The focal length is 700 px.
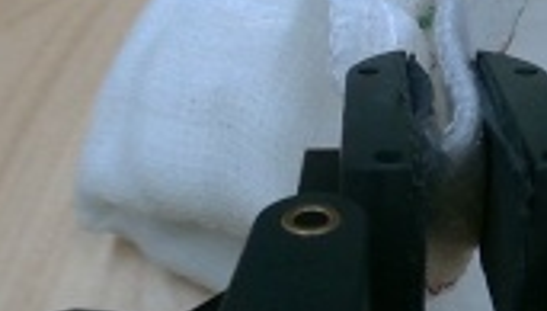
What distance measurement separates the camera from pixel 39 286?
170mm

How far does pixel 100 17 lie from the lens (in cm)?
20.1

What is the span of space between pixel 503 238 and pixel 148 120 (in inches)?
2.68

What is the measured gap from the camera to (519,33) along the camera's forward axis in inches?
6.83

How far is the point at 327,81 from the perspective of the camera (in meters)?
0.118

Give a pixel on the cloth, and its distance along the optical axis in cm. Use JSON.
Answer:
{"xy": [231, 84], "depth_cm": 12.3}

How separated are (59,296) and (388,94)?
4.23 inches

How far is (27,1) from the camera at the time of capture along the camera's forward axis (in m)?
0.208

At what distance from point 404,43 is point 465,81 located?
1.1cm

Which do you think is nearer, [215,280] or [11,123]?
[215,280]

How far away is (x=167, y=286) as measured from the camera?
0.163m

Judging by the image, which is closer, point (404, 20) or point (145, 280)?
point (404, 20)

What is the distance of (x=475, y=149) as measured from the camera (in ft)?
0.302

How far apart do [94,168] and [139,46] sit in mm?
25

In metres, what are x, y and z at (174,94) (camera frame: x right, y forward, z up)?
(-0.017, 0.126, 0.011)

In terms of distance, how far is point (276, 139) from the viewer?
116mm

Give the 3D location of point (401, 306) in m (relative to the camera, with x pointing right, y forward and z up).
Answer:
(0.015, 0.080, -0.017)

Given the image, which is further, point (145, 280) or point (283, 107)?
point (145, 280)
